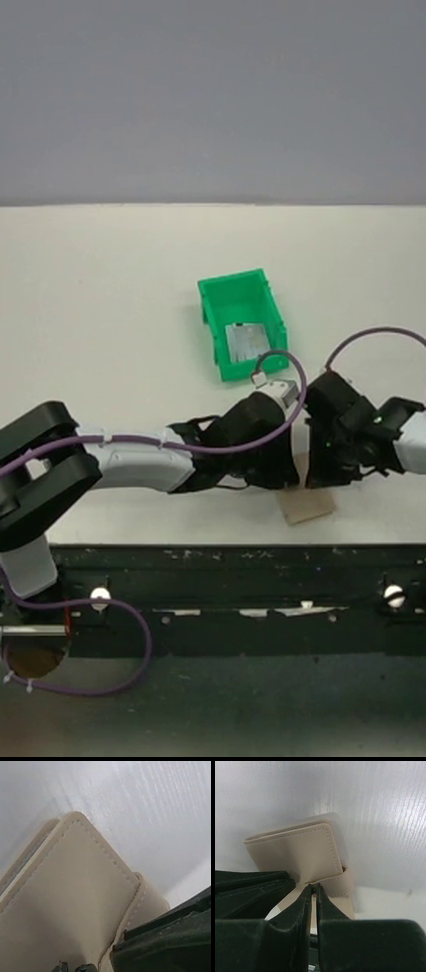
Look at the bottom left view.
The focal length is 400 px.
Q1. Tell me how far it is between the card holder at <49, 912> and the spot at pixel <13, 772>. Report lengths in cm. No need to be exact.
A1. 5 centimetres

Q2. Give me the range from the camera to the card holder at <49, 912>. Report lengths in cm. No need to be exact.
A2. 14 centimetres

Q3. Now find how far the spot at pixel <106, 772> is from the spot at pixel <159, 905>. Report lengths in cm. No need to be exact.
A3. 6 centimetres

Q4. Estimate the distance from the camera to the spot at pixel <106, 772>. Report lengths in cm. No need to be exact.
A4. 16 centimetres

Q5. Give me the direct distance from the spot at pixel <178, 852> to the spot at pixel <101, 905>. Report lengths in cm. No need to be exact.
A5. 6 centimetres

